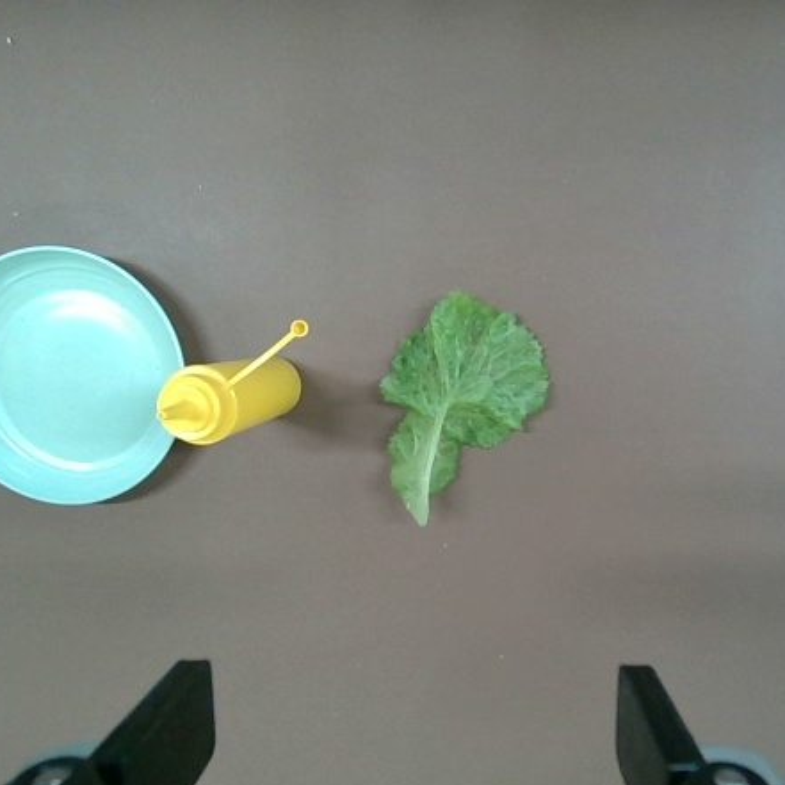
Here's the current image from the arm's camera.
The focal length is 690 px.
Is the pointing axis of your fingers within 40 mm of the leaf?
Nope.
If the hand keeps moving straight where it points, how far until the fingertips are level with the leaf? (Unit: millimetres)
Approx. 367 mm.
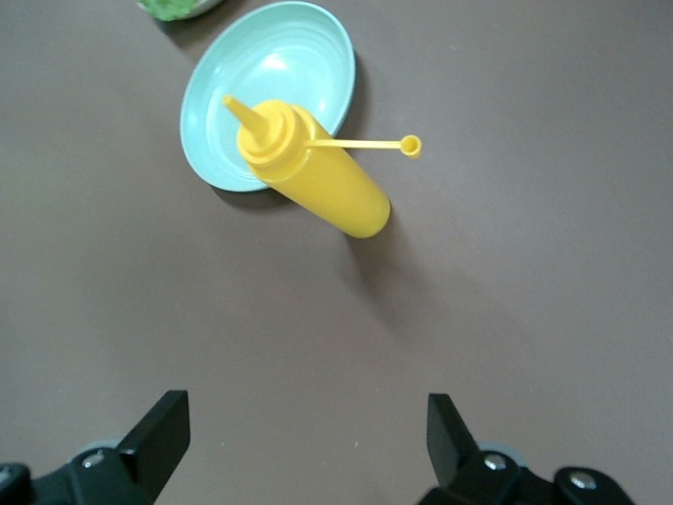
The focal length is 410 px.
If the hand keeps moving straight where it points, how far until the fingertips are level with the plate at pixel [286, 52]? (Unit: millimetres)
Approx. 278 mm.
